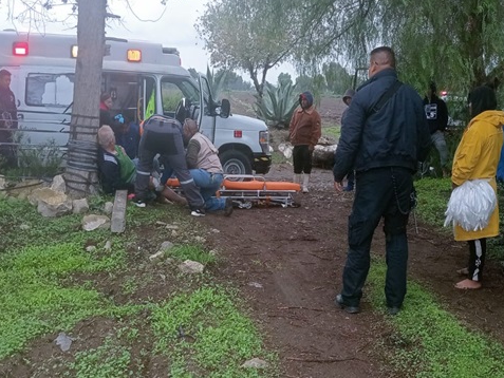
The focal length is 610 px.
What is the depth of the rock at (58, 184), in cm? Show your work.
Edge pixels: (60, 174), (60, 193)
Physical size ≈ 23.3 cm
Size in the image = 193 - 174 = 19 px
Distance from the camera = focal length · physical size / size in the image = 610 · 23.3 / 19 = 748.1 cm
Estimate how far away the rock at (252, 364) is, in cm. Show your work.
Edge pixels: (241, 365), (267, 365)
Physical size ≈ 17.2 cm
Size in the image = 267 - 241 = 26 px
Distance from the camera = focal length · physical size / size in the image = 610 · 17.2 / 26 = 403.5 cm
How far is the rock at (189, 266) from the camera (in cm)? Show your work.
Edge pixels: (179, 264), (204, 269)
Physical size ≈ 22.5 cm
Size in the image = √((204 - 179)² + (269 - 264)²) = 25 px
Distance from the camera = focal length · physical size / size in the image = 610 · 22.5 / 25 = 549.0 cm
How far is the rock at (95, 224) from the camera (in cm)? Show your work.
Edge pixels: (81, 224), (109, 220)
Physical size ≈ 31.3 cm
Size in the image = √((109 - 81)² + (224 - 220)²) = 28 px
Distance from the camera = focal length · physical size / size in the image = 610 · 31.3 / 28 = 681.9 cm
